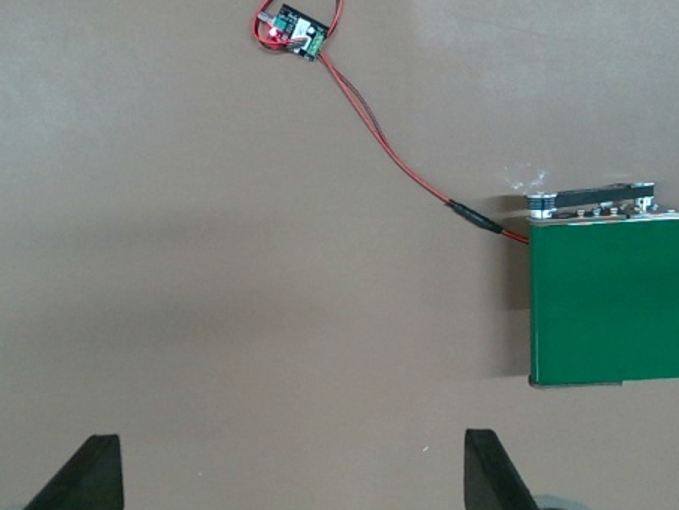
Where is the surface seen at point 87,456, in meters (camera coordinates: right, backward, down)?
(-0.059, -0.137, 0.047)

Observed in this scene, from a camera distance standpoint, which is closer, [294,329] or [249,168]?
[249,168]

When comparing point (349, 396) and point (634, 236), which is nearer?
point (634, 236)

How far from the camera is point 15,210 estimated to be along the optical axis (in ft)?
1.933

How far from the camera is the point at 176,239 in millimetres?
590

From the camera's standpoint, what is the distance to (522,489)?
12.2cm

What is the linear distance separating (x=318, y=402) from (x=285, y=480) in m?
0.101

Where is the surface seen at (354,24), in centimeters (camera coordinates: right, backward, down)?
(1.4, -53.6, -21.7)

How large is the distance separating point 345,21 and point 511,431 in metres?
0.452

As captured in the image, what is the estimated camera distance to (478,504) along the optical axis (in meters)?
0.139

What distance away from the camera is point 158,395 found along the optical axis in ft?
2.068

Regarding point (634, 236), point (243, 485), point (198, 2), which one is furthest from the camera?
point (243, 485)

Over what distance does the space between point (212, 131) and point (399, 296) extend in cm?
24.9

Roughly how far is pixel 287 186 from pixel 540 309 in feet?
0.867

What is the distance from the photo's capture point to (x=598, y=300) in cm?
51.8

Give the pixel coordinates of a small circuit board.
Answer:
(300, 32)

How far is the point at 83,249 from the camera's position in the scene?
1.955 ft

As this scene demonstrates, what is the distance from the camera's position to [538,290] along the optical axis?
1.711 feet
